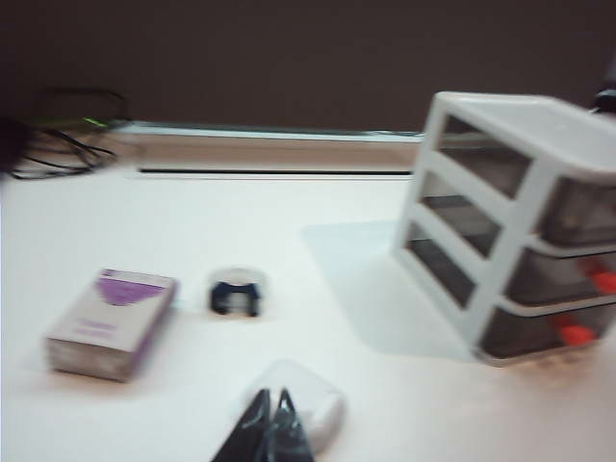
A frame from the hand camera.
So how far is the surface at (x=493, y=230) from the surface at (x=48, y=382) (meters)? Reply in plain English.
The distance from the surface at (x=493, y=230) to the surface at (x=48, y=382) is 0.308 m.
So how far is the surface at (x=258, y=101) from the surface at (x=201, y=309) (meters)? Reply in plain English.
The distance from the surface at (x=258, y=101) to the surface at (x=201, y=309) is 0.390 m.
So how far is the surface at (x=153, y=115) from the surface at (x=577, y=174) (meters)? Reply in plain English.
The distance from the surface at (x=153, y=115) to the surface at (x=577, y=174) is 0.529 m.
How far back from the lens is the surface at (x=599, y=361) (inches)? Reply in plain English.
In this image, the depth of the surface at (x=599, y=361) is roughly 13.7 in.
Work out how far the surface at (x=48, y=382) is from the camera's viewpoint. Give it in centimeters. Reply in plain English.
In this image, the depth of the surface at (x=48, y=382) is roughly 25.8 cm.
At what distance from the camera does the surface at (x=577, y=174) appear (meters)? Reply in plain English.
Seen from the camera, the surface at (x=577, y=174) lies at a depth of 0.248 m.
